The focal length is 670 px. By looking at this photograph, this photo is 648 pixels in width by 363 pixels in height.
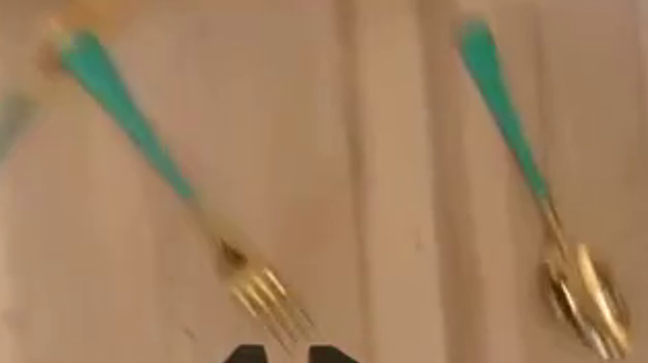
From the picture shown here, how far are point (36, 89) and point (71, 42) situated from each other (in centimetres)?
3.1

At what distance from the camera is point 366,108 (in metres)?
0.389

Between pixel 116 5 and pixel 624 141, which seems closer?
pixel 116 5

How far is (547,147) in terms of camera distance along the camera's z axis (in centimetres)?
41.7

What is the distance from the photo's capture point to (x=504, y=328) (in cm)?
39.9

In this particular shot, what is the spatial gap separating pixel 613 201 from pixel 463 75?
120 millimetres

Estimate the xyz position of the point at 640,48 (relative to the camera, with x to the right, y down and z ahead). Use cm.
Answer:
(18.8, -7.8, 44.0)

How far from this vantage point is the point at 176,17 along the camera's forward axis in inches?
14.34

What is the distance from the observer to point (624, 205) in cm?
42.8

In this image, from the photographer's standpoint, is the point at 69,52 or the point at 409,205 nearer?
the point at 69,52

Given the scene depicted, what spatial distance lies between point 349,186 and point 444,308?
0.089m

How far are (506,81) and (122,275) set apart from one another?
0.808 feet

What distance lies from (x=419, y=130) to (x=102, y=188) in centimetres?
18.1

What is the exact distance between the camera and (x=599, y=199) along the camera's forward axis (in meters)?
0.424

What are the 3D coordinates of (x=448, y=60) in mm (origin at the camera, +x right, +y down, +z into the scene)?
(69, -68, 405)

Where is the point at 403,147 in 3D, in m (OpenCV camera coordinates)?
(0.043, -0.018, 0.393)

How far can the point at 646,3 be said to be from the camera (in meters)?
0.444

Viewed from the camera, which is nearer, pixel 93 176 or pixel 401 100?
pixel 93 176

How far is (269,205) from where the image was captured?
14.49 inches

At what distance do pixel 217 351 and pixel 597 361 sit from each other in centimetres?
23.0

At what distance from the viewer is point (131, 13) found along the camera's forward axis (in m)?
0.358
